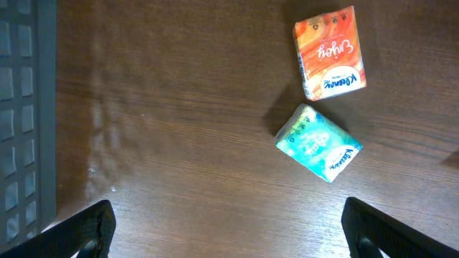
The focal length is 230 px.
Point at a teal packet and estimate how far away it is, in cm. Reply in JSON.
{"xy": [311, 139], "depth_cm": 23.5}
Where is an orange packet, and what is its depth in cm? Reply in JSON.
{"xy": [330, 61], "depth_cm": 21.5}
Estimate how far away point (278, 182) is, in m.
0.281
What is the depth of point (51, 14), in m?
0.241
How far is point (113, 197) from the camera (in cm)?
30.3
